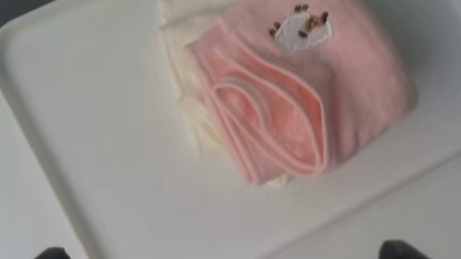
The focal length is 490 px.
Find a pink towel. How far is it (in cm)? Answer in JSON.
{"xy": [295, 108], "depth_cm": 32.1}
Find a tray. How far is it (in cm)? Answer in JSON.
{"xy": [169, 223], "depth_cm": 38.1}
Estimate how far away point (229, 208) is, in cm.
38.6
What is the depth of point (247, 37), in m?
0.33
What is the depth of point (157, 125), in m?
0.39
